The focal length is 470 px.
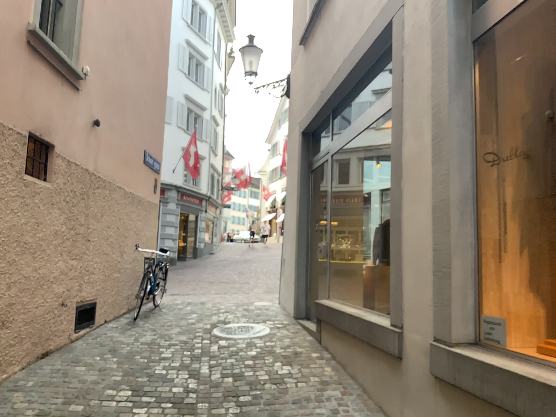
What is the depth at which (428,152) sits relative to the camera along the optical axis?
2877 mm

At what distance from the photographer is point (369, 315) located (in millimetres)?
3783

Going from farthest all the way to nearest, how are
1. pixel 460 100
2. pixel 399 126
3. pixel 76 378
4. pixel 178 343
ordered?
pixel 178 343 → pixel 76 378 → pixel 399 126 → pixel 460 100

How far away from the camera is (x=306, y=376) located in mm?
4004

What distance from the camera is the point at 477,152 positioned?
8.67 ft

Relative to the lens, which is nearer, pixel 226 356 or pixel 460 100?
pixel 460 100

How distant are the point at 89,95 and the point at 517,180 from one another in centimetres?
419

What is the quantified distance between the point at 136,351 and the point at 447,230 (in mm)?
3291

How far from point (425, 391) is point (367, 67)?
290 centimetres

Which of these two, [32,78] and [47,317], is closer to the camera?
[32,78]

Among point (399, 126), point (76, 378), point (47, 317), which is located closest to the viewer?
point (399, 126)

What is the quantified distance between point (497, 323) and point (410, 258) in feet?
2.37

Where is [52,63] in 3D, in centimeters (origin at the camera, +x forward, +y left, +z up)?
(421, 200, 132)

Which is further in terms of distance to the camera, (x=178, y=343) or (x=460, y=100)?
(x=178, y=343)

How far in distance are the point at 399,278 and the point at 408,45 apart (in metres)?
1.63

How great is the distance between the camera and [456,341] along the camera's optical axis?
252 centimetres

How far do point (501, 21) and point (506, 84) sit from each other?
37 centimetres

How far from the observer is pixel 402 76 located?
10.9ft

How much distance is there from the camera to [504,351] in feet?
7.46

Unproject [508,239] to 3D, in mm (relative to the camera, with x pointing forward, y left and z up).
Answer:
(2639, -1330, -171)

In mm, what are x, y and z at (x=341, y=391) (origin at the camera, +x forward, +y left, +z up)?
(3656, -530, -1431)

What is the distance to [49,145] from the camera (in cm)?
427

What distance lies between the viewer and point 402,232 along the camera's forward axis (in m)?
3.20
